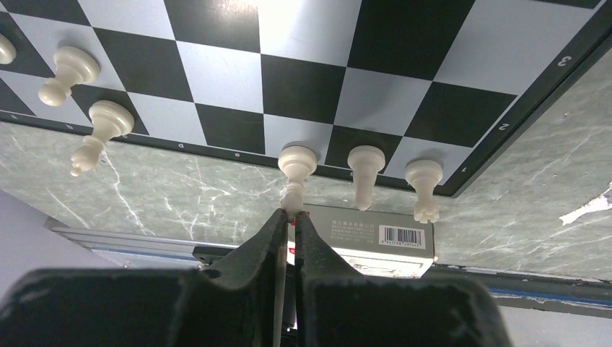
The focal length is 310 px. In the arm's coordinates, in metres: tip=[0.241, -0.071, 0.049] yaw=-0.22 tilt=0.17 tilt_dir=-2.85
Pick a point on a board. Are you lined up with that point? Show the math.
Board: at (243, 77)
Going straight down, the gripper lands at: (302, 160)
Gap right in the image ≈ -0.023 m
Gap up in the image ≈ 0.053 m
Image right, in the arm's axes = (cos(yaw), sin(yaw)) = (cos(-0.22), sin(-0.22)) = (0.976, -0.218)
Image up, in the arm's axes = (-sin(yaw), cos(yaw)) = (0.218, 0.976)
Move = gap right × image right + gap up × image up = -0.023 × (0.976, -0.218) + 0.053 × (0.218, 0.976) = (-0.011, 0.057) m
Target = tip + move = (0.241, -0.071) + (-0.011, 0.057) = (0.230, -0.014) m
Distance to move = √((-0.011)² + 0.057²) = 0.058 m
Lined up (within 0.02 m)? 0.058 ≥ 0.02, so no
